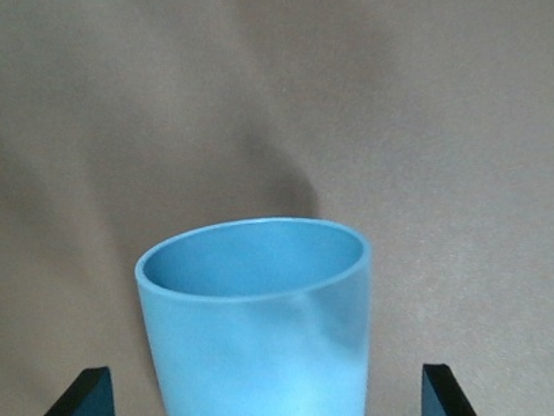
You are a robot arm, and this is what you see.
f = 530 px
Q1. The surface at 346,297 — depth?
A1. 15.9cm

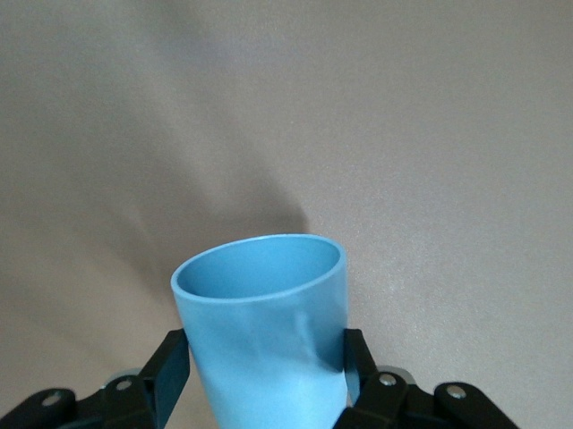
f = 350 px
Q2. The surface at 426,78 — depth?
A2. 18.4cm

